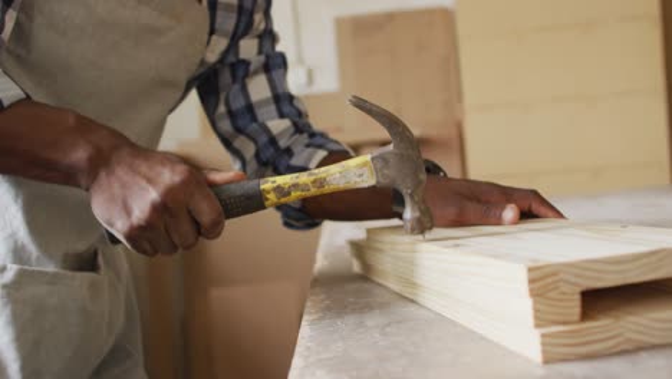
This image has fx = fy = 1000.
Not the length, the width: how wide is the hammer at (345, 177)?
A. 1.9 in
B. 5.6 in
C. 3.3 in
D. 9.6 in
B
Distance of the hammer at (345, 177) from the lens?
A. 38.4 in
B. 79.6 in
A
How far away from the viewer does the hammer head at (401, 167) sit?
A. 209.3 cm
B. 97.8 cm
B
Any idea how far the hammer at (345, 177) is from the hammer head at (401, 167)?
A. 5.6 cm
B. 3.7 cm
A
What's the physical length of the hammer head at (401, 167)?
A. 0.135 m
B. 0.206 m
A
